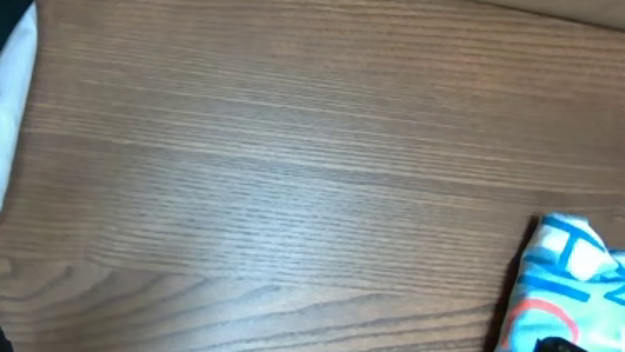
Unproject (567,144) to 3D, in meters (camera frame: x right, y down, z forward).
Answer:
(0.223, -0.028, 0.490)

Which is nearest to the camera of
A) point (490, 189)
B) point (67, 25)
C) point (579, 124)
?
point (67, 25)

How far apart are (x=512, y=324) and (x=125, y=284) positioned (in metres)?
0.29

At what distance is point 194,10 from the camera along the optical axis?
0.41 m

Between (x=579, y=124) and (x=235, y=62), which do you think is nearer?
(x=235, y=62)

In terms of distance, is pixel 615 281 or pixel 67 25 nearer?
pixel 67 25

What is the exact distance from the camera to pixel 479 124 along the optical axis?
468mm

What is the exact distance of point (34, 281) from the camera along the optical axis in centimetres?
35.5

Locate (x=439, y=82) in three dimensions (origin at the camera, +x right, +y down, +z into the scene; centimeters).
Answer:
(10.5, -7.9, 46.3)

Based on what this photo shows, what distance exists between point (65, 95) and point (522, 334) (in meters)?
0.38

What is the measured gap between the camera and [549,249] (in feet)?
1.43

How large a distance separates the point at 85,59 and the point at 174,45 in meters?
0.07

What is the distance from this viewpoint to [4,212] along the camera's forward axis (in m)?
0.35

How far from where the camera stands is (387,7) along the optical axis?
45.9 cm

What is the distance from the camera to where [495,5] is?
0.49 m

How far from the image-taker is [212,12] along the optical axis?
1.363 ft

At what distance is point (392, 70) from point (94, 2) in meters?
0.24

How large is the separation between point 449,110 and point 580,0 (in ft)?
0.47

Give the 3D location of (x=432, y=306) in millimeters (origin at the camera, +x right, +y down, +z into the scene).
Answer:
(93, 102, 435)

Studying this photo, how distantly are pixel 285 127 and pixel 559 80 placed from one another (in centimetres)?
25.7

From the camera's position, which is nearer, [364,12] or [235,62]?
[235,62]

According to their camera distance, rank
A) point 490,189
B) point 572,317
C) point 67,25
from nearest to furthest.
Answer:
1. point 67,25
2. point 572,317
3. point 490,189

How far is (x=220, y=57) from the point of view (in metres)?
0.41
